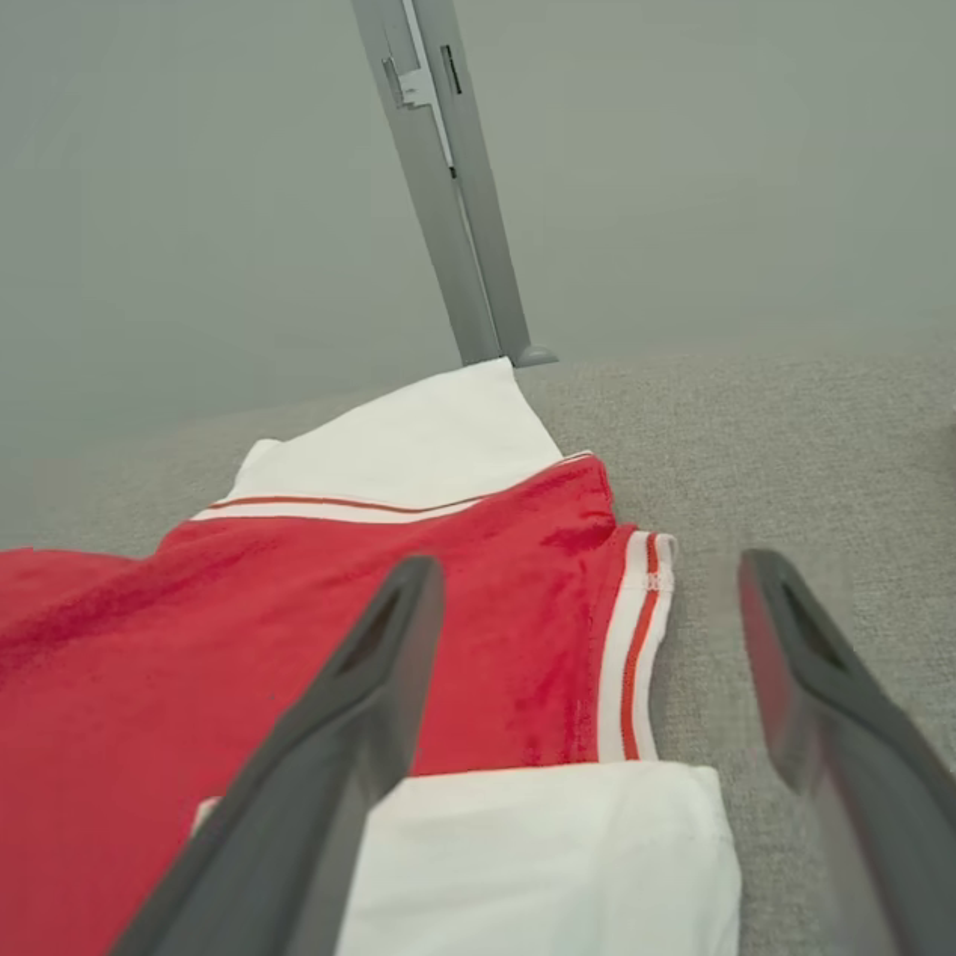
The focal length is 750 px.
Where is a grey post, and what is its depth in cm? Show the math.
Pixel: (444, 172)
Opposite edges: (405, 181), (488, 158)
Apparent span = sqrt((488 - 405)^2 + (181 - 158)^2) = 86 px
Actual span ≈ 7.3 cm
Depth = focal length * actual span / apparent span = 750 * 7.3 / 86 = 63.7 cm
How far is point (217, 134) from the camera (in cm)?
61.8
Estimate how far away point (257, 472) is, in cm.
30.1
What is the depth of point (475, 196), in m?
0.648
